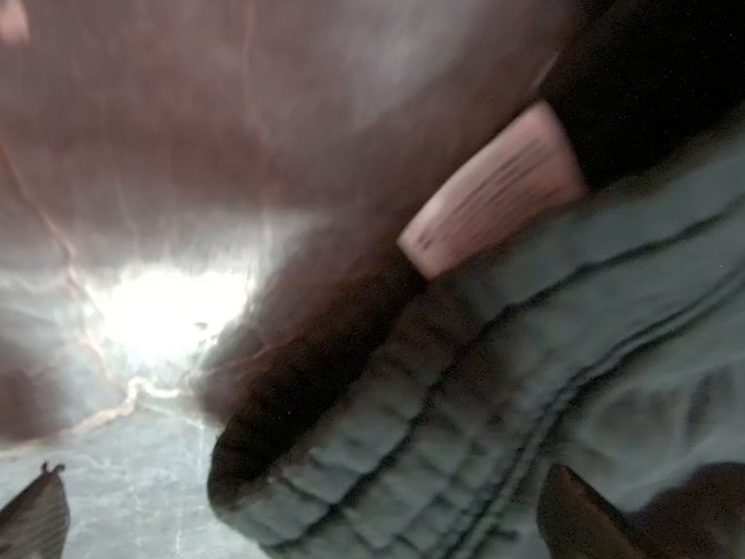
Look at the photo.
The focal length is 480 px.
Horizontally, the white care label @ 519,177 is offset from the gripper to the right.
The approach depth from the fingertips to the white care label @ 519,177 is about 33 mm.
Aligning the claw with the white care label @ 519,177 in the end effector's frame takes 47 mm right and 50 mm up.
